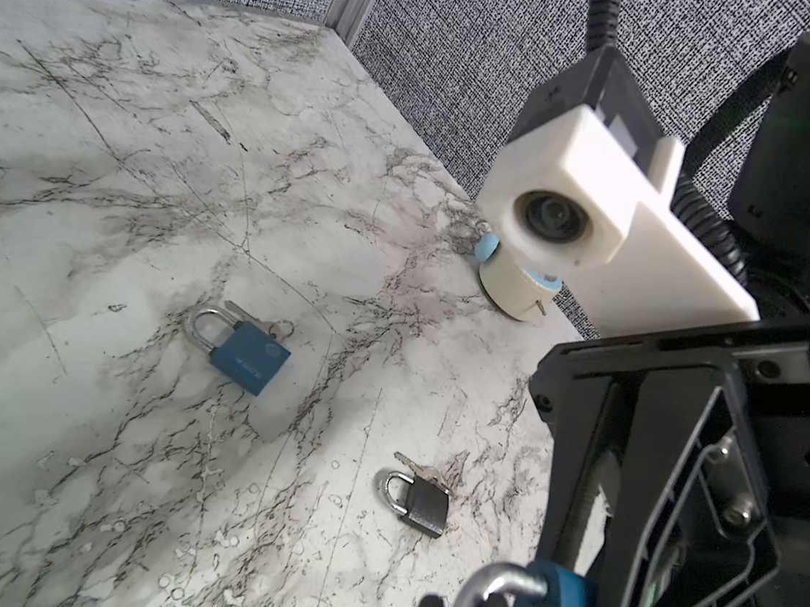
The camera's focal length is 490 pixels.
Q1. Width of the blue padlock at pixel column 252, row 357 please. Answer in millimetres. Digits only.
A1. 37

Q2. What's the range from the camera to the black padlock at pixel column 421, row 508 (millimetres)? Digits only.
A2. 326

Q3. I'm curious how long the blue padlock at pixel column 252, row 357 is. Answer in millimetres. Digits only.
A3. 65

